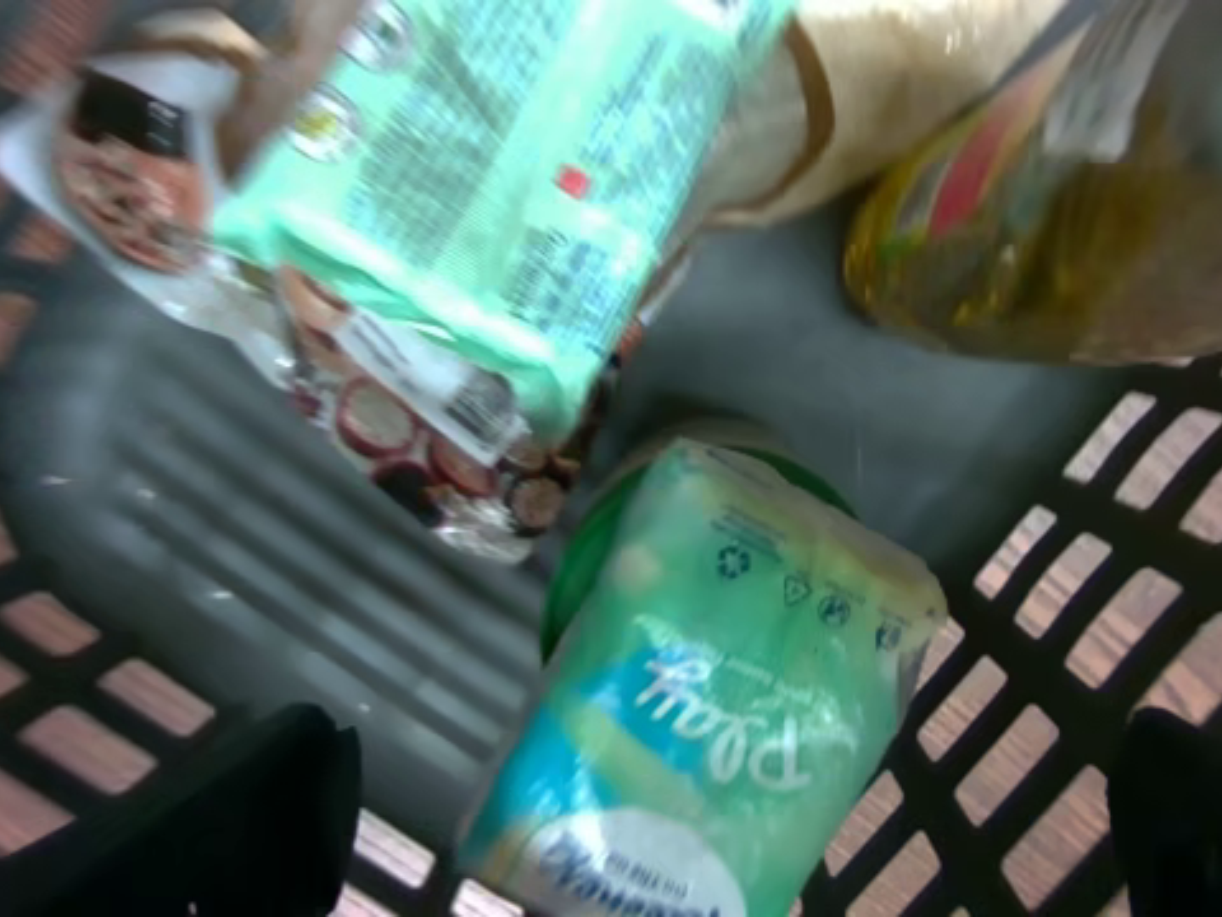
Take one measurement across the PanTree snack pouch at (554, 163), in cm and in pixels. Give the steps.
Physical size ≈ 6.8 cm
Opposite edges: (344, 54), (671, 224)
Size in pixels = √((671 - 344)² + (224 - 54)²) = 369 px
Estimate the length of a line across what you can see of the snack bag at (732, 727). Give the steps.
Physical size ≈ 5.0 cm
Opposite edges: (564, 643), (860, 791)
Size in pixels = √((860 - 564)² + (791 - 643)²) = 331 px
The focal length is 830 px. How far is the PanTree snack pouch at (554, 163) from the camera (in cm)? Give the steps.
Distance = focal length × physical size / size in pixels = 830 × 6.8 / 369 = 15.3 cm
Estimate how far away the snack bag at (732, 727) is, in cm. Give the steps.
Distance = focal length × physical size / size in pixels = 830 × 5.0 / 331 = 12.5 cm
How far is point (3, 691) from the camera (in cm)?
18.6
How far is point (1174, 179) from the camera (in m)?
0.087
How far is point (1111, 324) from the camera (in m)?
0.112
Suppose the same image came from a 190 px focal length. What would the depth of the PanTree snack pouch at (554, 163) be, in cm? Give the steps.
Distance = focal length × physical size / size in pixels = 190 × 6.8 / 369 = 3.5 cm
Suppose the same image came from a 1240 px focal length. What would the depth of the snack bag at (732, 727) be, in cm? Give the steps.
Distance = focal length × physical size / size in pixels = 1240 × 5.0 / 331 = 18.7 cm
